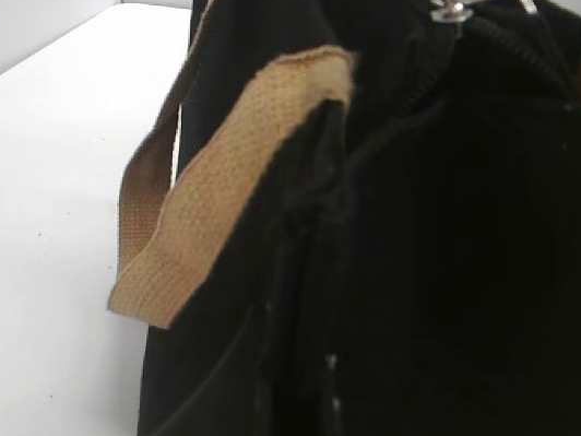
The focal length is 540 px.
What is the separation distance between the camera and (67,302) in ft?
1.017

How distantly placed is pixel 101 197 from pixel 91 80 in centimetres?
21.9

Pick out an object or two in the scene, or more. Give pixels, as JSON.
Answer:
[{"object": "tan strap", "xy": [226, 167]}]

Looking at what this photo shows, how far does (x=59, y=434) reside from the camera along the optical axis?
245 mm

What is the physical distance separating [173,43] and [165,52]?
0.033 metres

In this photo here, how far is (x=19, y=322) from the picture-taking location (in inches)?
11.66

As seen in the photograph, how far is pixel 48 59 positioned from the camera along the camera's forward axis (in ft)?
1.962

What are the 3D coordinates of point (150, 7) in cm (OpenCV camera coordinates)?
(-20.0, -30.0, 75.7)

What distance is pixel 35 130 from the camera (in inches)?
18.51

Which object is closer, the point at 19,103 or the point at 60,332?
the point at 60,332

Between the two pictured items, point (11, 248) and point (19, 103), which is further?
point (19, 103)

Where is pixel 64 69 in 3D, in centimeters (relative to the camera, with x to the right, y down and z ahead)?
(-24.5, -16.1, 57.7)

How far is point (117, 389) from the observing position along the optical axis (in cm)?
26.4

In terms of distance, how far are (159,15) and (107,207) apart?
17.30 inches

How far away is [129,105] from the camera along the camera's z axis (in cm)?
51.3

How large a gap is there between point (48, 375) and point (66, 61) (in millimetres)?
431

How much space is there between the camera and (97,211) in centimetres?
38.0

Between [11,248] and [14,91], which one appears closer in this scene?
[11,248]
